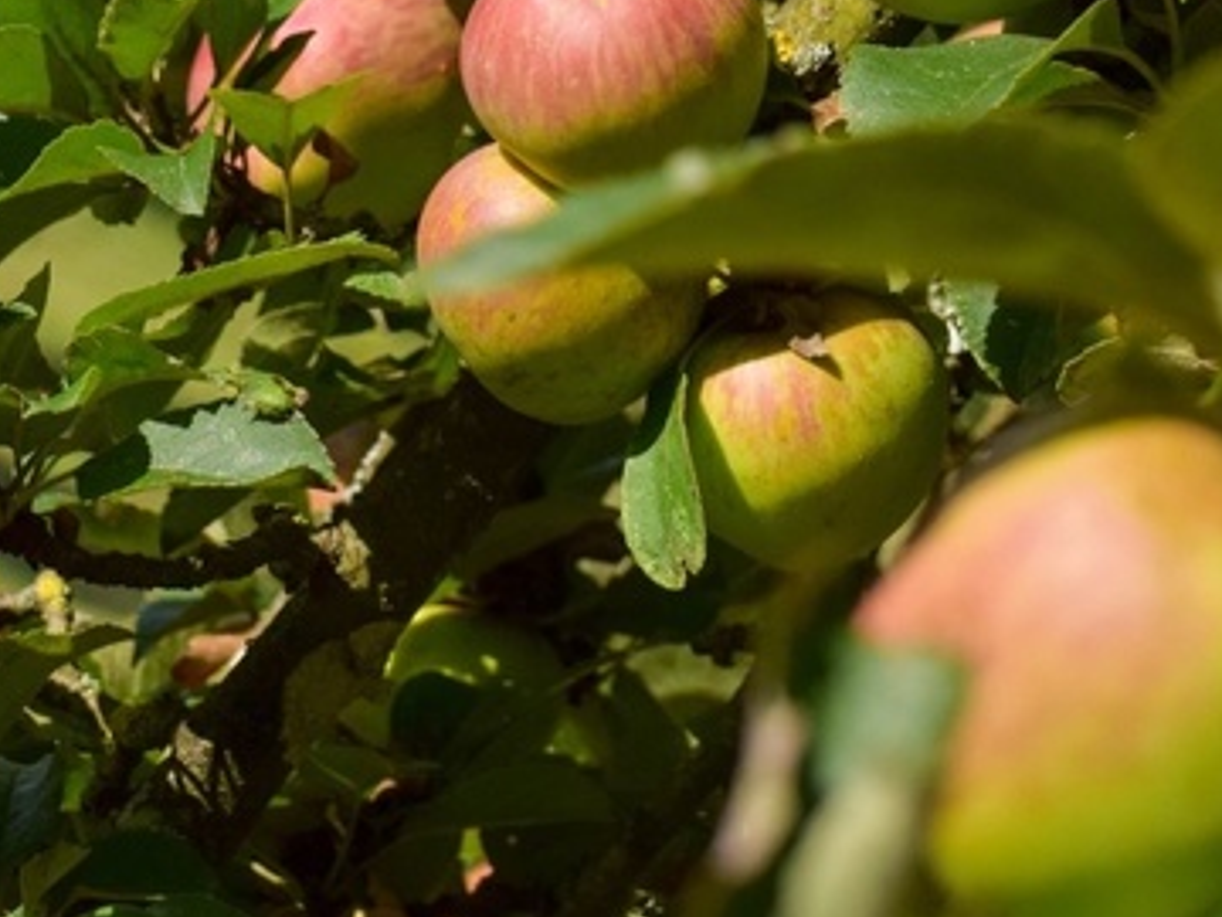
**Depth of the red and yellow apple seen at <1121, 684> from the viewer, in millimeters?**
525 mm

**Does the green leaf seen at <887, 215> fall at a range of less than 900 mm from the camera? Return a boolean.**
true

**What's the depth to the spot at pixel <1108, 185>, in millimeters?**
547 mm

